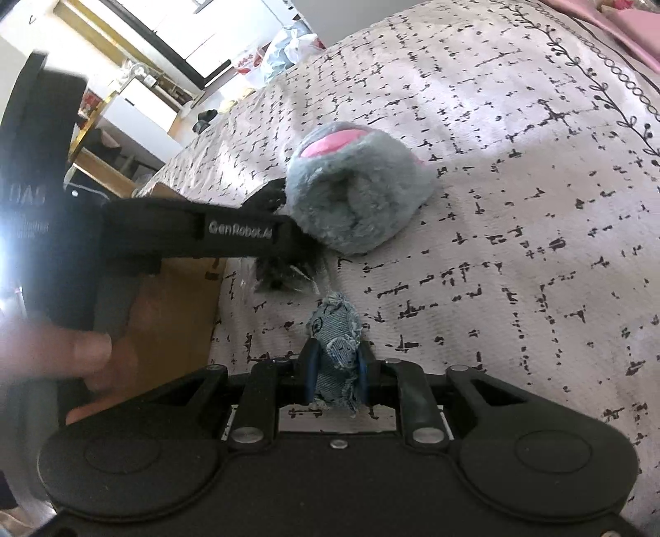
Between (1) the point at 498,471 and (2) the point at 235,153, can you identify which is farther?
(2) the point at 235,153

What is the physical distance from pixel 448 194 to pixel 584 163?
0.105 meters

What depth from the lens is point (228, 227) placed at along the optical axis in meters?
0.114

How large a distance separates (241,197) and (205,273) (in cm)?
13.2

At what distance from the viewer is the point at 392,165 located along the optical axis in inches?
6.66

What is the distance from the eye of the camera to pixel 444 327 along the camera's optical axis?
0.161 m

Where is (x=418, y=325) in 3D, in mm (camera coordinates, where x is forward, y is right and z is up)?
(170, 46, -30)

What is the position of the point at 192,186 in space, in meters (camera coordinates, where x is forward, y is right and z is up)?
(0.453, -0.242, 0.142)

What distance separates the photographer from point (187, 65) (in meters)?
2.384

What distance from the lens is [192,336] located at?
0.236 m

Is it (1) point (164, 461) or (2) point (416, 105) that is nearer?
(1) point (164, 461)

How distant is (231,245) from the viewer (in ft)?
0.382

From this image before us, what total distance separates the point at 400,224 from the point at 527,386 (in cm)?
12.4

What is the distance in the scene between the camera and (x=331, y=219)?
0.636 ft

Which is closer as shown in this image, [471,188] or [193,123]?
[471,188]

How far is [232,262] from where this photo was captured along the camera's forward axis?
0.280 metres

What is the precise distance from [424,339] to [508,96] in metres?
0.210

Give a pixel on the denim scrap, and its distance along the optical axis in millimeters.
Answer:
(337, 343), 131 millimeters
